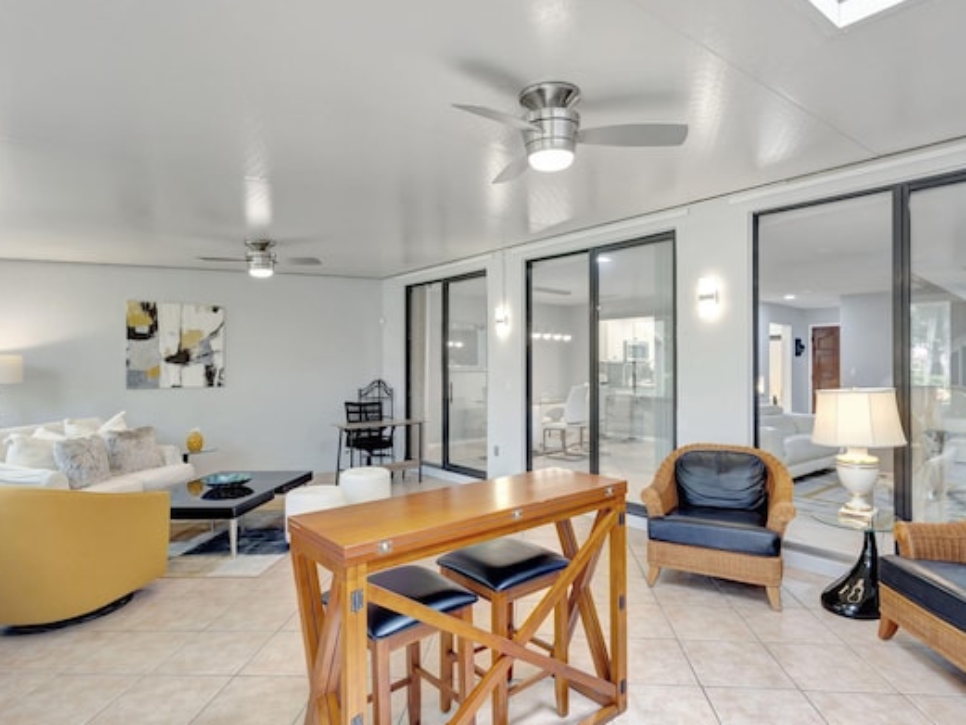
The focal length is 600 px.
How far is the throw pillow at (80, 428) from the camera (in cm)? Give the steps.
Edges: (62, 427), (101, 426)
True size: about 36.8 cm
Size in the image = sqrt((101 - 62)^2 + (427 - 426)^2) = 39 px
Distance = focal length * true size / size in the image = 600 * 36.8 / 39 = 566.2 cm
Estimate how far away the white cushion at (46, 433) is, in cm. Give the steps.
Edges: (30, 435), (64, 432)
True size: about 30.6 cm
Size in the image = sqrt((64 - 30)^2 + (435 - 432)^2) = 34 px
Distance = focal length * true size / size in the image = 600 * 30.6 / 34 = 540.0 cm
